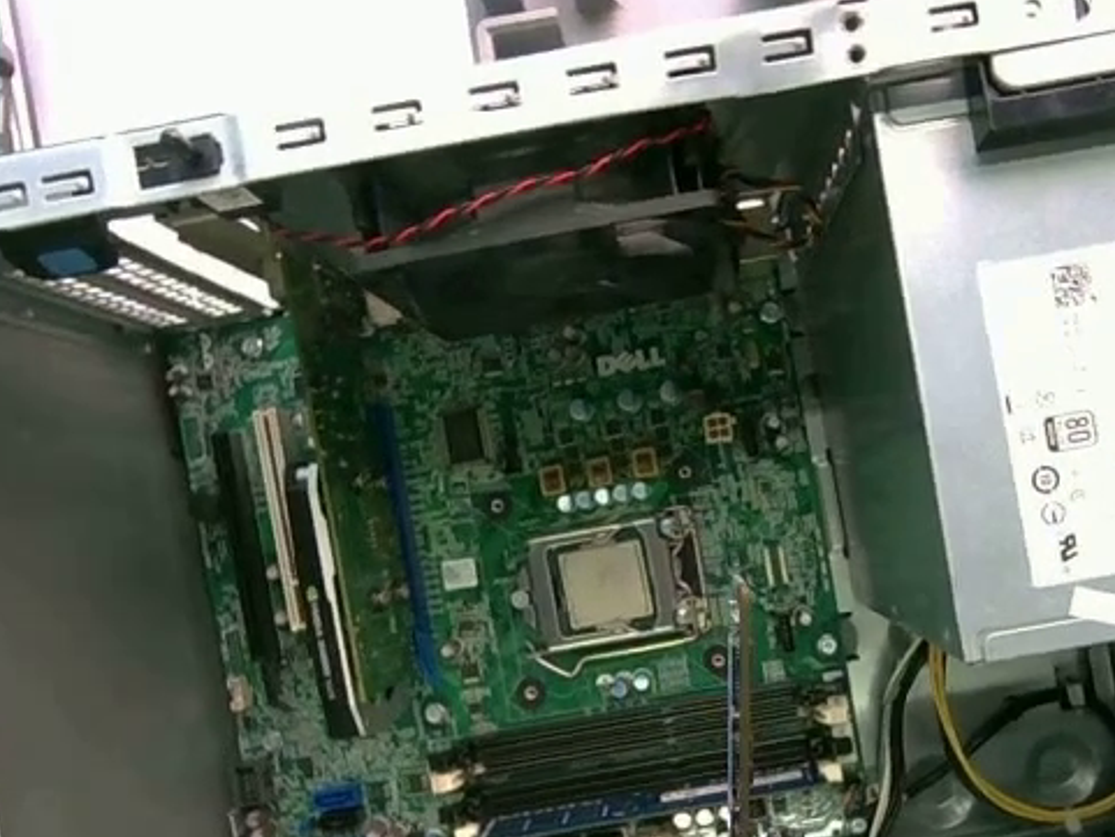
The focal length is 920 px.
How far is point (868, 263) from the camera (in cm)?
24.7
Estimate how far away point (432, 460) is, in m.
0.36
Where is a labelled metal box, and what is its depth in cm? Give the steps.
Location: (1083, 462)
Edge pixels: (1002, 161), (1087, 643)
Apparent size = √((1087 − 1002)² + (643 − 161)²) = 489 px
Physical size ≈ 11.6 cm
Depth = focal length × physical size ÷ apparent size = 920 × 11.6 ÷ 489 = 21.8 cm
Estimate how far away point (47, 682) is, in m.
0.27
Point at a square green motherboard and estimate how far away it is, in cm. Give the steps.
Location: (485, 541)
Edge pixels: (215, 606), (822, 512)
Apparent size = √((822 − 215)² + (606 − 512)²) = 614 px
Physical size ≈ 24.3 cm
Depth = focal length × physical size ÷ apparent size = 920 × 24.3 ÷ 614 = 36.4 cm
